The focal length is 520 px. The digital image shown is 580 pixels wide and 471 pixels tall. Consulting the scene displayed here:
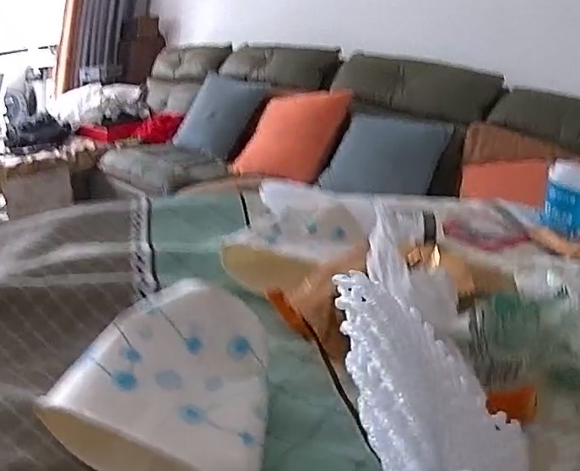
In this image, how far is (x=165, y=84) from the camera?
292.7 cm

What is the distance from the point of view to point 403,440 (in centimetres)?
11.9

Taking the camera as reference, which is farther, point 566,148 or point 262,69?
point 262,69

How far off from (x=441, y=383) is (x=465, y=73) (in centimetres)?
186.1

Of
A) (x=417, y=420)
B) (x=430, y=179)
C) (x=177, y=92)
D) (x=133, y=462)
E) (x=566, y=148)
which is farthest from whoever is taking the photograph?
(x=177, y=92)

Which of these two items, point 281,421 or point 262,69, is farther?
point 262,69

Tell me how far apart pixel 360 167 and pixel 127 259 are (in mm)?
1470

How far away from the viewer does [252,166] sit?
6.737 feet

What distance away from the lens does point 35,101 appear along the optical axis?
400.6 centimetres

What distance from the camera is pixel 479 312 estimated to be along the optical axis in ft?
0.764

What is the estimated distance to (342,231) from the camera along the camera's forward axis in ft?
1.141

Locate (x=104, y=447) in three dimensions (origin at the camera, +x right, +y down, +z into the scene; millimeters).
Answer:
(-70, 70, 168)

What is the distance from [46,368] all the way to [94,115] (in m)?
2.883

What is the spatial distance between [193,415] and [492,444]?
0.099 meters

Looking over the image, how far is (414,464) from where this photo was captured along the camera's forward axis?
0.113 meters

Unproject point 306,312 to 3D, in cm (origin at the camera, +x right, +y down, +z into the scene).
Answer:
(0.8, 3.6, 24.5)

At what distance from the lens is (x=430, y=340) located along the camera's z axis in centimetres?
14.5

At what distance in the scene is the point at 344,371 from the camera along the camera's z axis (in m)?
0.241

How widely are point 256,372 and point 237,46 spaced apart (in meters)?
2.991

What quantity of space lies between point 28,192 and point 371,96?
133.6 cm

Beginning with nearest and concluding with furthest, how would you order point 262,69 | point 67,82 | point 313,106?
point 313,106
point 262,69
point 67,82

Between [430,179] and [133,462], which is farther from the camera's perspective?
[430,179]

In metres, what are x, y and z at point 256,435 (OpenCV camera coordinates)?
(-0.014, 0.069, 0.175)
